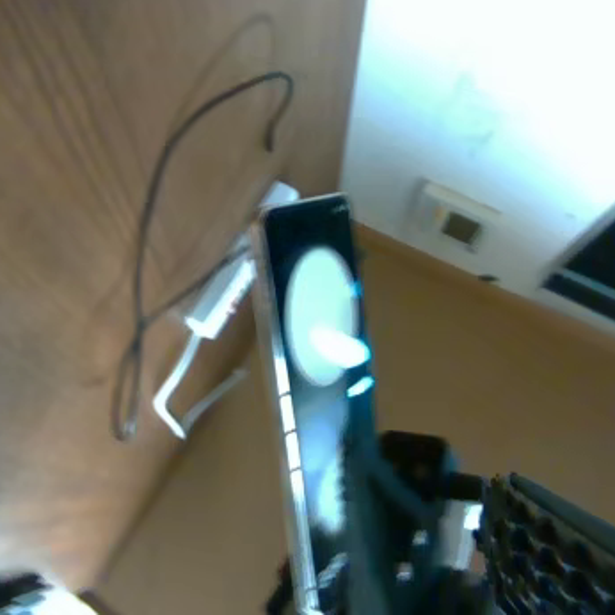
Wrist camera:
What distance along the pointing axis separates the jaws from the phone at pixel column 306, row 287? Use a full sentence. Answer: The remaining forward travel before the fingers are even with the phone at pixel column 306, row 287 is 13.5 cm.
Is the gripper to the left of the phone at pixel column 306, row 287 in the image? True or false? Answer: True
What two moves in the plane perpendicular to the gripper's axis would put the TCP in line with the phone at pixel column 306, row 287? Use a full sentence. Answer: Aligning the claw with the phone at pixel column 306, row 287 in the gripper frame takes 3.3 cm right and 2.4 cm down.
